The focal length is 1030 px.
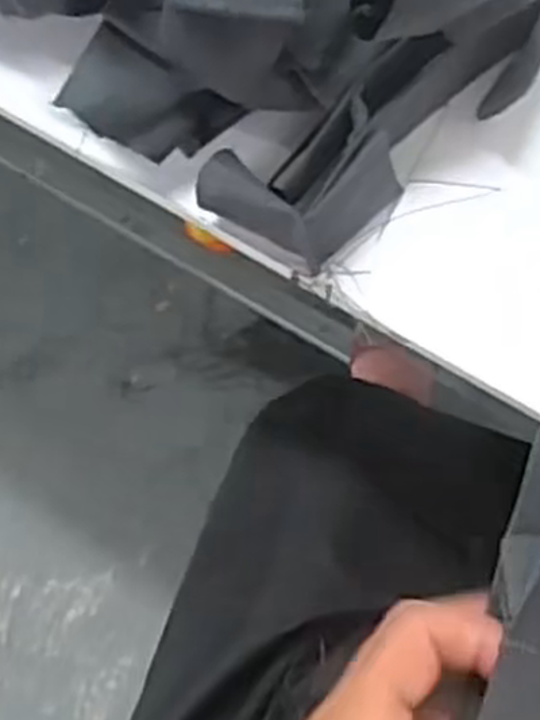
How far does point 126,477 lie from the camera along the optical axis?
1.229m

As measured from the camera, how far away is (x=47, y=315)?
1287 mm

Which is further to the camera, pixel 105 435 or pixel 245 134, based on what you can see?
pixel 105 435

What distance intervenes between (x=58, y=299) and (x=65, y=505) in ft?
0.826

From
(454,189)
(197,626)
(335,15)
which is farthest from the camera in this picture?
(197,626)

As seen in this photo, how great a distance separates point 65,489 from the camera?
1251 mm

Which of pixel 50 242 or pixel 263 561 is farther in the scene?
pixel 50 242

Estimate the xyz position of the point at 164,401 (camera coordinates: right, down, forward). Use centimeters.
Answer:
(-12.4, 4.9, 122.8)

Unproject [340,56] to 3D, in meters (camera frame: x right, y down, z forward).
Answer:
(0.027, -0.116, 0.388)

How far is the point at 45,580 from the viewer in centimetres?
122.2

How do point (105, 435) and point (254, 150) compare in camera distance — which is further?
point (105, 435)

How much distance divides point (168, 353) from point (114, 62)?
84.3 centimetres

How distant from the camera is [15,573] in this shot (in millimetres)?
1231

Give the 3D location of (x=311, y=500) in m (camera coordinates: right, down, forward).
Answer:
(0.023, 0.076, 0.558)

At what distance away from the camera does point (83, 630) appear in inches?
47.62

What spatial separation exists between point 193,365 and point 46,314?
0.677ft

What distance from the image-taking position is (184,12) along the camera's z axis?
13.65 inches

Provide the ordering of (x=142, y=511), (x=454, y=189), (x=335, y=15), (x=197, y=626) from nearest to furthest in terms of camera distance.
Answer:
1. (x=335, y=15)
2. (x=454, y=189)
3. (x=197, y=626)
4. (x=142, y=511)

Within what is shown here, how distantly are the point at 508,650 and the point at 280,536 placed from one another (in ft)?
0.960

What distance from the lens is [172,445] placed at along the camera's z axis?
1.219 meters

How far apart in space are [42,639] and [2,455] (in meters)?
0.225

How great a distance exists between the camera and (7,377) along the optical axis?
1.287m

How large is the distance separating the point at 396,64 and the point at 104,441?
0.914 metres
